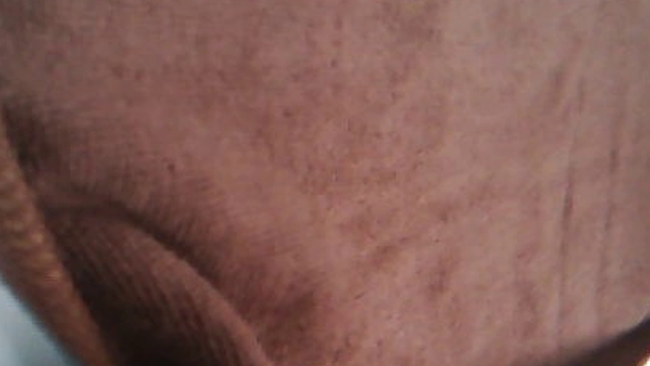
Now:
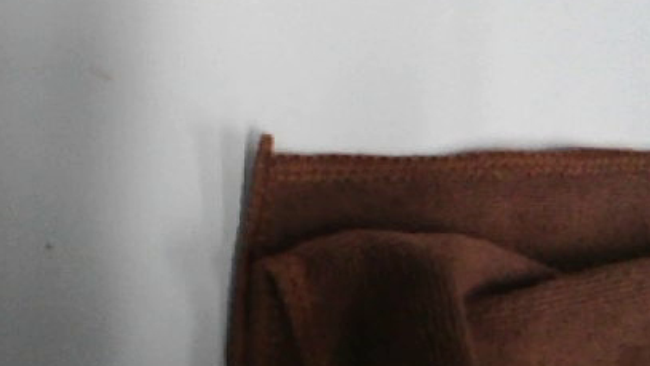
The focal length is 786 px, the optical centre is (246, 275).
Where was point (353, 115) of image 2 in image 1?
out of view
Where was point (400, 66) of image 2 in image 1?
out of view
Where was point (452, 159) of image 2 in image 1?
out of view
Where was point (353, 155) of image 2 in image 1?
out of view
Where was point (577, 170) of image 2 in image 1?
out of view
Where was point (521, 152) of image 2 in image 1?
out of view
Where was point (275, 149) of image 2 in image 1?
out of view
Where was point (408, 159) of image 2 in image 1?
out of view
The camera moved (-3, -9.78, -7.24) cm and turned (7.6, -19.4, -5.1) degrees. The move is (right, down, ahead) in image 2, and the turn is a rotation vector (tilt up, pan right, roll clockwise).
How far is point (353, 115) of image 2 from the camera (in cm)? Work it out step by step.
Match in image 1: out of view, so can't triangulate
Estimated depth ~ 16.3 cm
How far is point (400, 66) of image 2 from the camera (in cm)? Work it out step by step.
Match in image 1: out of view, so can't triangulate
Estimated depth ~ 16.7 cm
